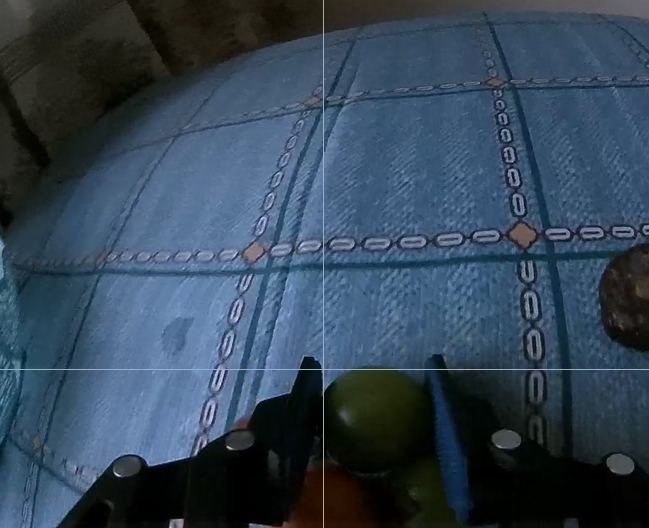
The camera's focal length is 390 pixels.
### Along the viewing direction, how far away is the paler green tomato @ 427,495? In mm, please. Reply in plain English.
The paler green tomato @ 427,495 lies at roughly 82 millimetres from the camera.

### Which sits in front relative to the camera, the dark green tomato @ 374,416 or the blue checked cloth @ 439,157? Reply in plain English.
Comparing the dark green tomato @ 374,416 and the blue checked cloth @ 439,157, the smaller distance from the camera belongs to the dark green tomato.

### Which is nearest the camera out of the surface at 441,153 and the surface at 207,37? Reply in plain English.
Checking the surface at 441,153 against the surface at 207,37, the one with less depth is the surface at 441,153.

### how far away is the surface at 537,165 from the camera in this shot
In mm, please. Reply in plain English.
The distance from the camera to the surface at 537,165 comes out to 161 millimetres.

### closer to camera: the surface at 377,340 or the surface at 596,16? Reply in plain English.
Between the surface at 377,340 and the surface at 596,16, the one more in the foreground is the surface at 377,340.

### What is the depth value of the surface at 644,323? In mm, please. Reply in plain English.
The depth of the surface at 644,323 is 92 millimetres.

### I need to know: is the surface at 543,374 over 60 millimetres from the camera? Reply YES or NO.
YES

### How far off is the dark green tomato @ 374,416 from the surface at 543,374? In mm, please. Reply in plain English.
The Euclidean distance from the surface at 543,374 to the dark green tomato @ 374,416 measures 64 millimetres.

